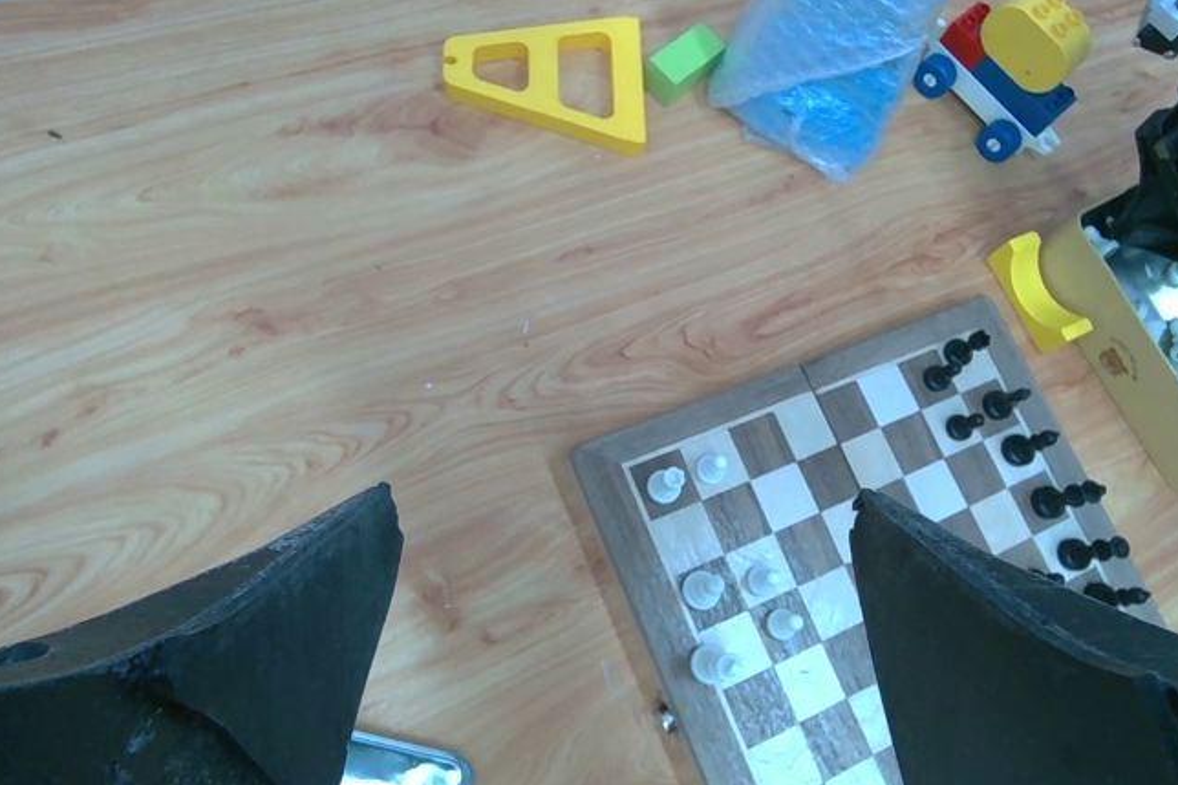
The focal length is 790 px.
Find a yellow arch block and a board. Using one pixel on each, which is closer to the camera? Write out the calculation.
Yellow arch block: pixel (1052, 322), depth ~ 51.0 cm
Board: pixel (825, 432), depth ~ 44.7 cm
Comparison: 44.7 < 51.0
Answer: board
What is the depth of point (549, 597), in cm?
41.8
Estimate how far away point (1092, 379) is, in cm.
52.5
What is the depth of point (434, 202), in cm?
46.8
